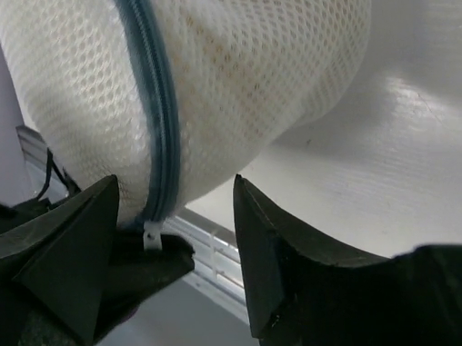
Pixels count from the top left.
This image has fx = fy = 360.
If y coordinates were measured upward from the bottom edge of the photo, which of the bra located at (253,7) or the zipper located at (155,107) would have the smaller y?
The zipper
Which way, right or left, would the zipper located at (155,107) travel in the picture if someone kicked it straight at the bra located at (253,7)?
Right
If you extend the line from the zipper located at (155,107) through the bra located at (253,7) beyond the bra located at (253,7), does it keep heading right or left horizontally?
Right
